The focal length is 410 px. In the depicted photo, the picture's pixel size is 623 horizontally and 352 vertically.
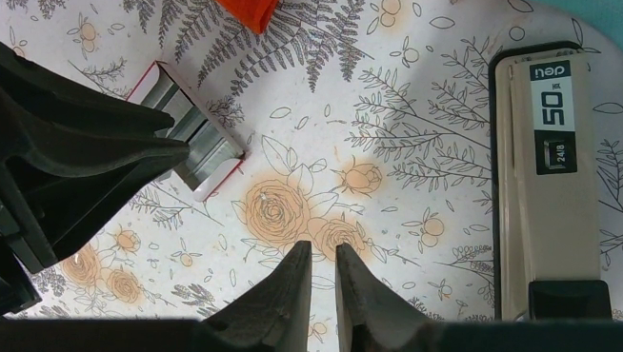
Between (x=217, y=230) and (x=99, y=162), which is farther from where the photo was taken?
(x=217, y=230)

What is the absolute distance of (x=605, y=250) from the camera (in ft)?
0.605

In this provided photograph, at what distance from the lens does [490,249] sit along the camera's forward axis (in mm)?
203

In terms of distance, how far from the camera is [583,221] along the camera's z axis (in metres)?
0.139

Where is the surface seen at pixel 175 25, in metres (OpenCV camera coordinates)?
(-0.073, -0.082, 0.230)

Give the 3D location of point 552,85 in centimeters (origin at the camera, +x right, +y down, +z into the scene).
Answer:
(8.5, -3.2, 14.4)

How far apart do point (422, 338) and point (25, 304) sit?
172 millimetres

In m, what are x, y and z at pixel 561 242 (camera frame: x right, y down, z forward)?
(0.089, 0.023, 0.142)

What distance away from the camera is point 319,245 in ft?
0.771

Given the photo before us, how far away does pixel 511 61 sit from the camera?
17.1 cm

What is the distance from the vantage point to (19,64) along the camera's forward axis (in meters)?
0.137

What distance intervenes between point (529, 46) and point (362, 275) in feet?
0.437

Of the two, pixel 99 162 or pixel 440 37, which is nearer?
pixel 99 162

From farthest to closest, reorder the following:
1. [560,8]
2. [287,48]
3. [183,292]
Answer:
[183,292]
[287,48]
[560,8]

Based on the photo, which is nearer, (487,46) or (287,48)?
(487,46)

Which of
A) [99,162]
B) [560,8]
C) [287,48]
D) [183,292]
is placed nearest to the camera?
[99,162]

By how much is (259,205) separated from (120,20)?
0.131m

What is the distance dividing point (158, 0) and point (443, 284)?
0.217 m

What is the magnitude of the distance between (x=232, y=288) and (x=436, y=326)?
0.811ft

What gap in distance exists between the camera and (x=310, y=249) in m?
0.138

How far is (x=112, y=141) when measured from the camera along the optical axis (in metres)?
0.157

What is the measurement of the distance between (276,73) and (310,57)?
0.79 inches

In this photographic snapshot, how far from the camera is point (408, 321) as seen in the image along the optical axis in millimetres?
75
